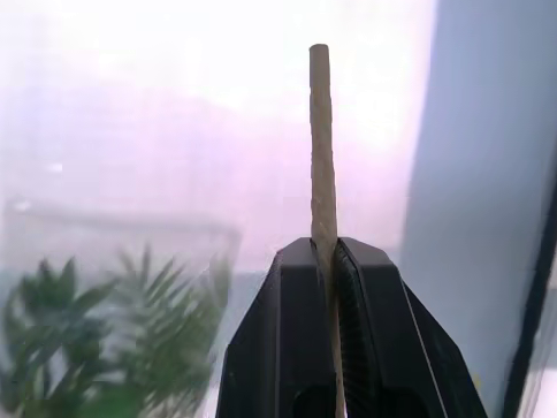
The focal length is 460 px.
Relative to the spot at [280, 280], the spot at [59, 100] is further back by 42.5 centimeters.
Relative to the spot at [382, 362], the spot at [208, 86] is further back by 48.7 centimeters.
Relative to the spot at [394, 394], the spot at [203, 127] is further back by 49.1 centimeters.
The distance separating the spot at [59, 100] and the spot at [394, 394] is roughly 52.8 centimeters.
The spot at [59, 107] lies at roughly 50.0 centimeters from the camera.
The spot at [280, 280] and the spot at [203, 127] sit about 49.8 centimeters from each other.
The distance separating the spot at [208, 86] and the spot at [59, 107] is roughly 16.8 centimeters.
